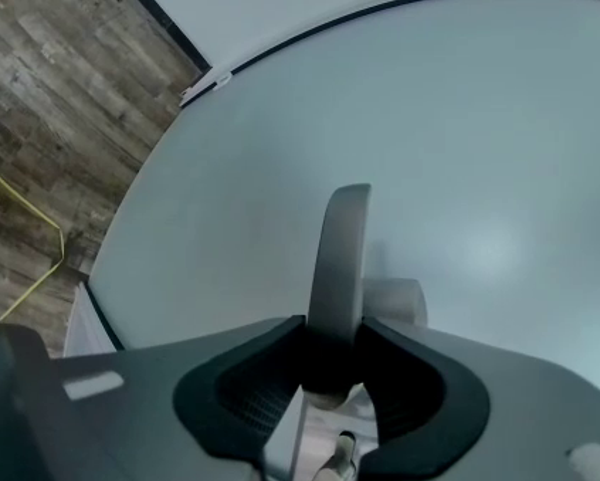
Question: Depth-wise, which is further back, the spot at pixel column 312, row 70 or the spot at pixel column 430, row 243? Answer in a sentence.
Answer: The spot at pixel column 312, row 70 sits farther back.

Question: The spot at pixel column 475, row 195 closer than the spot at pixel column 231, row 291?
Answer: yes

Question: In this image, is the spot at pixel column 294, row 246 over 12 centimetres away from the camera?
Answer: yes

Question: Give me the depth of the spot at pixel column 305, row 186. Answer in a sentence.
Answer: The camera is 23.3 centimetres from the spot at pixel column 305, row 186.

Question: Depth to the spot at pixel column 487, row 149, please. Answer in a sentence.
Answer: The depth is 13.4 centimetres.

